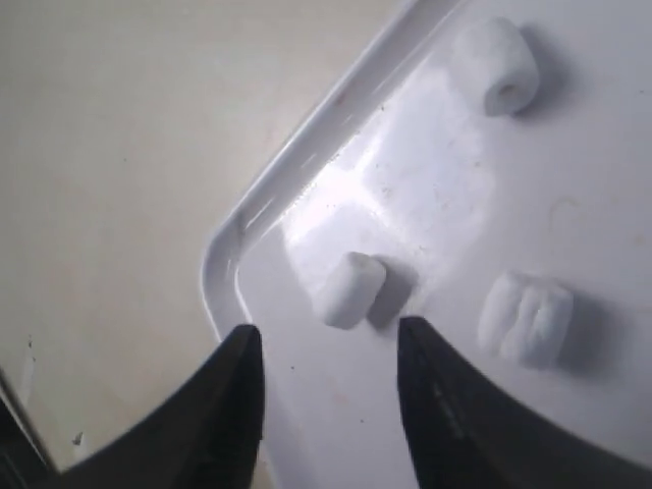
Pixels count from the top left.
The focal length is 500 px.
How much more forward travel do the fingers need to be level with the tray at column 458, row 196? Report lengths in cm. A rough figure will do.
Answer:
Roughly 7 centimeters
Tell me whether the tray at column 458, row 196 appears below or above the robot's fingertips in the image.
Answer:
Above
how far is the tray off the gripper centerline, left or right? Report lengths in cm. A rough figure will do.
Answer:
Right: 5 centimeters
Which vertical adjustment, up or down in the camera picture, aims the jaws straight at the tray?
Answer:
Up
